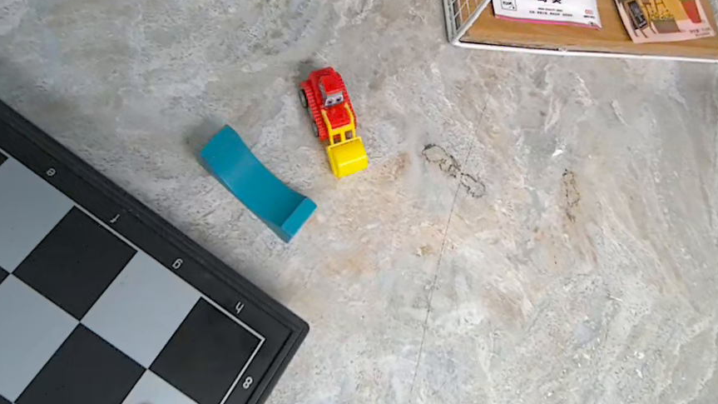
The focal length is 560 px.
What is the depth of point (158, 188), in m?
0.35
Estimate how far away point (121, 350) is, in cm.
29.0
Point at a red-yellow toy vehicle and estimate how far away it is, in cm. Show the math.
Position in the image: (323, 92)
Opposite edges: (315, 71), (352, 173)
Size in pixels = √((352 − 315)² + (173 − 71)²) = 109 px
Actual size ≈ 7.2 cm
Distance from the camera = focal length × actual size / size in pixels = 560 × 7.2 / 109 = 37.0 cm
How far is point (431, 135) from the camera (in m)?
0.44
